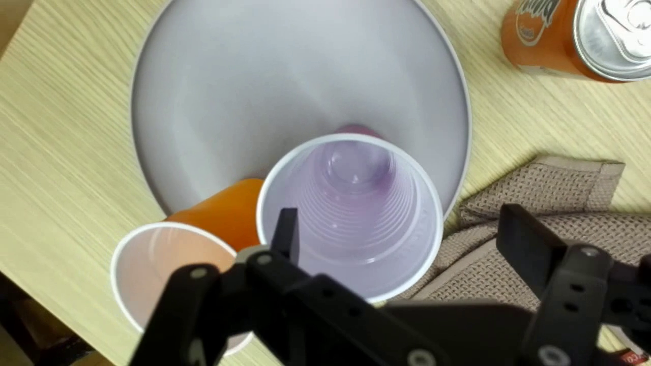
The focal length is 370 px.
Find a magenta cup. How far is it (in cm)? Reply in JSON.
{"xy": [355, 243], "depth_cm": 23.6}
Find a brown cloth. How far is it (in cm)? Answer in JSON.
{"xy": [565, 187], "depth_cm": 27.3}
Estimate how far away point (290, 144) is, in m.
0.30
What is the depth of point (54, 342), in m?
1.43
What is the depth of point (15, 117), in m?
0.33
